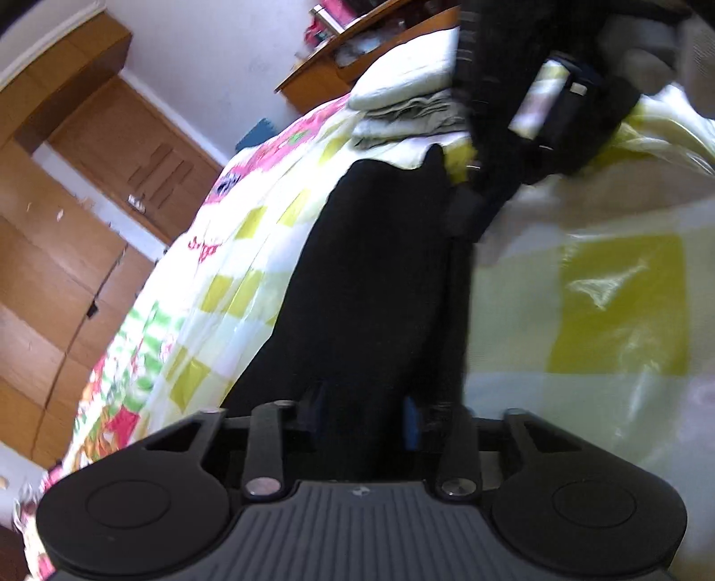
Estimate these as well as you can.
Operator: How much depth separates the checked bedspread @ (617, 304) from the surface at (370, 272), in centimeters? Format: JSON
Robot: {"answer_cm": 10.0}
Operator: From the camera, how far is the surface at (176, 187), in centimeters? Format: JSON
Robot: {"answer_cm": 237.9}
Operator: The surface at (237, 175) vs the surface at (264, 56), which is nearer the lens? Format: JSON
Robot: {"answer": "surface at (237, 175)"}
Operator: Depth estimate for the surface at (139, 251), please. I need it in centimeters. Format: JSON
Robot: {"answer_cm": 181.5}
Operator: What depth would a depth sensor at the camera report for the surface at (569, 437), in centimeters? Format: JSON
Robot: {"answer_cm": 7.2}
